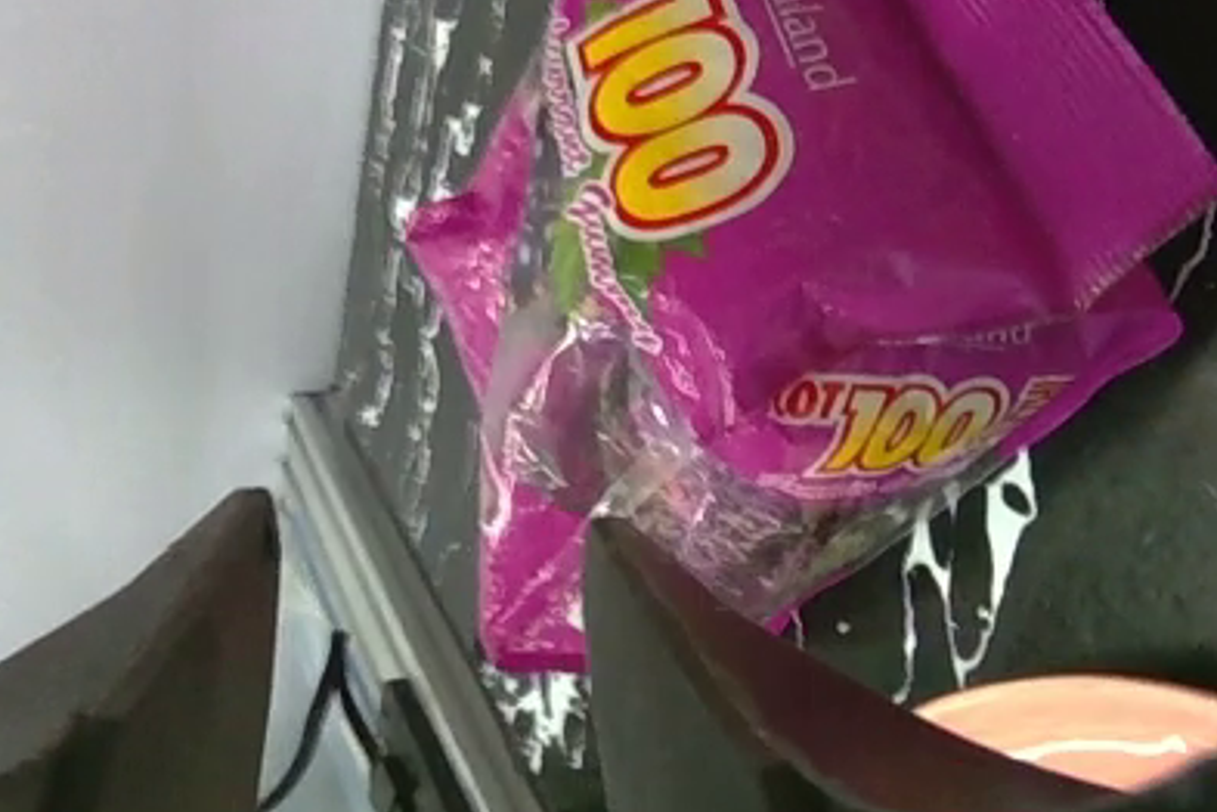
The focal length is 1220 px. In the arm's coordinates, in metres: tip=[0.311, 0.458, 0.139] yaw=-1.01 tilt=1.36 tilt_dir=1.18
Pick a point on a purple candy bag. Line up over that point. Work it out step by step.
Purple candy bag: at (834, 175)
Going straight down, the gripper lands at: (1146, 505)
Gap right in the image ≈ -0.001 m
Gap up in the image ≈ 0.049 m
Image right, in the arm's axes = (cos(yaw), sin(yaw)) = (cos(-1.01), sin(-1.01)) = (0.532, -0.847)
Image up, in the arm's axes = (-sin(yaw), cos(yaw)) = (0.847, 0.532)
Move = gap right × image right + gap up × image up = -0.001 × (0.532, -0.847) + 0.049 × (0.847, 0.532) = (0.041, 0.027) m
New position = tip + move = (0.311, 0.458) + (0.041, 0.027) = (0.352, 0.485) m
Distance to move = √(0.041² + 0.027²) = 0.049 m
Lined up before moving (within 0.02 m)? 0.049 ≥ 0.02, so no
